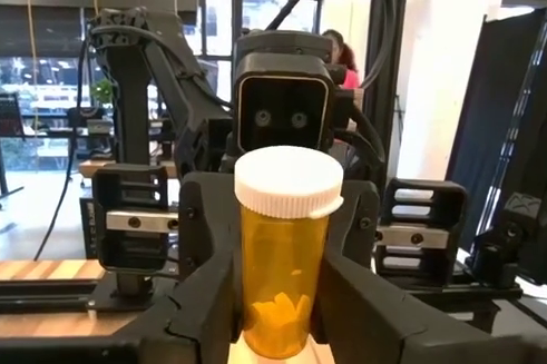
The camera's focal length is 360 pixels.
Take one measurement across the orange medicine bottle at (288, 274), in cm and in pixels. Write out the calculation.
Actual size ≈ 6.1 cm
Opposite edges: (288, 146), (288, 356)
Size in pixels = 356 - 146 = 210 px
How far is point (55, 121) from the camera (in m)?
3.812
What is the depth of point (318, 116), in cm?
18.3
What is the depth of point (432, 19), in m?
3.459
